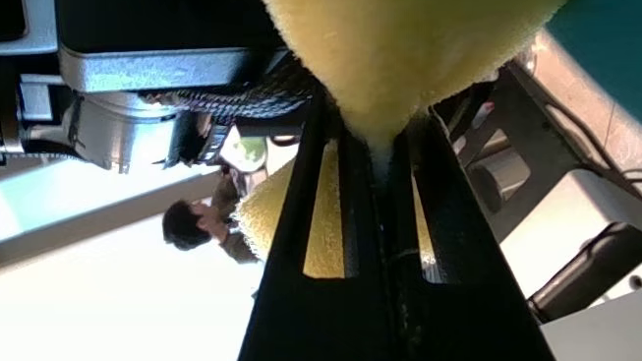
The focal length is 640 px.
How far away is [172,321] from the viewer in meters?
4.207

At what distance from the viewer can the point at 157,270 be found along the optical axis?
161.58 inches

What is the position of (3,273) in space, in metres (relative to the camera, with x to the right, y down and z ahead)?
(-1.873, 0.542, 3.758)

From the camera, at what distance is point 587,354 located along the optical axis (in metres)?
0.372

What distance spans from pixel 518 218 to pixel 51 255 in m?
3.762

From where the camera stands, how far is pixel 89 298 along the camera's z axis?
3984 millimetres

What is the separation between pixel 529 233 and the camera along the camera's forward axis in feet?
1.789

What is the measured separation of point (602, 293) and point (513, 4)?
0.457 meters

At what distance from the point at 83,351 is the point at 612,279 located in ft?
13.318

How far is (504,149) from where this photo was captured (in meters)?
0.570

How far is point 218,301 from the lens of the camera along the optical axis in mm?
4305

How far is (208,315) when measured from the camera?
4298 mm

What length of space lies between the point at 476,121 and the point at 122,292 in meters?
3.796

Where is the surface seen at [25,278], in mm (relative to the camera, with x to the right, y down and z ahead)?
(-1770, 578, 3816)

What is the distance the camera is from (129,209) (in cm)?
422.5

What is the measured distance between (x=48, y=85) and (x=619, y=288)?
1.384 ft

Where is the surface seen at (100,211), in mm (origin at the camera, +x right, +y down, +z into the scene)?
(-1471, 200, 4232)
